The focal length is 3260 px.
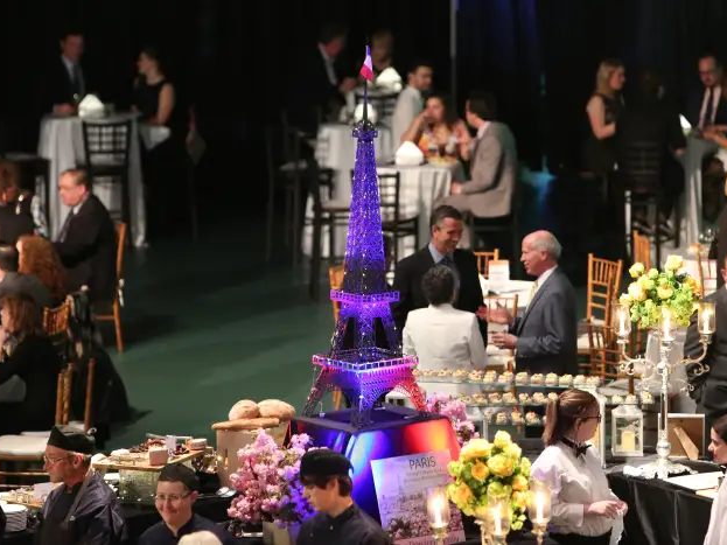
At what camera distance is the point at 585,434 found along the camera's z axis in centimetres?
1171

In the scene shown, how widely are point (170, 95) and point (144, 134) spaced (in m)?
0.43

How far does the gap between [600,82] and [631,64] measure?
28.7 feet

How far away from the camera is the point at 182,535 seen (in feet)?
34.4

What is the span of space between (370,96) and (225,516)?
55.1 ft

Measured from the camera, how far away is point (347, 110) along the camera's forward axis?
29.2 metres

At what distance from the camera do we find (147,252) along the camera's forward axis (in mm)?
29385

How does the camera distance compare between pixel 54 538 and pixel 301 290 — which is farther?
pixel 301 290

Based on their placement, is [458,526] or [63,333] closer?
[458,526]

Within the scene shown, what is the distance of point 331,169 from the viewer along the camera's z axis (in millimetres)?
27689

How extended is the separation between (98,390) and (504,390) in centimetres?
392

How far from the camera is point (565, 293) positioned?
15.3m

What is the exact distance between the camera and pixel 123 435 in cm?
1808

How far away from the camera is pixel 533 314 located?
50.7 ft

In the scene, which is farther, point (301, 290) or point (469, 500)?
point (301, 290)

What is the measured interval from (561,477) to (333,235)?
615 inches

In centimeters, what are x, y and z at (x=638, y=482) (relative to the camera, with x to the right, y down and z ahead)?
(110, 84, 1307)

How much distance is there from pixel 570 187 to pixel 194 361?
14.0 metres

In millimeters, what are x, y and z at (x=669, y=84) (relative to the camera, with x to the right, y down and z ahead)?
(3430, -2108, 36578)

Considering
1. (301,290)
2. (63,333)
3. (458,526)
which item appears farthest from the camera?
(301,290)

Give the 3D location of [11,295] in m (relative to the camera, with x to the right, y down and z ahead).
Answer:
(-1.77, 0.12, 16.35)

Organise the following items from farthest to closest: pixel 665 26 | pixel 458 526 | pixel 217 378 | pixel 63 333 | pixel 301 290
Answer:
1. pixel 665 26
2. pixel 301 290
3. pixel 217 378
4. pixel 63 333
5. pixel 458 526

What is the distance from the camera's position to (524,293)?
1893 centimetres
